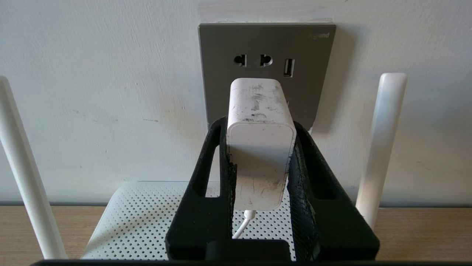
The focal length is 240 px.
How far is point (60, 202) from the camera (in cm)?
28.6
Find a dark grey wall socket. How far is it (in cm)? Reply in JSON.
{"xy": [267, 44], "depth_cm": 16.5}
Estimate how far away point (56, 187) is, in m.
0.271
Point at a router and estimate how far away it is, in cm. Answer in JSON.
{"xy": [147, 217], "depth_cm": 22.9}
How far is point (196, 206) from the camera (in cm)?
7.7
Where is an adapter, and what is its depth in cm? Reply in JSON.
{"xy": [259, 148], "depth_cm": 10.2}
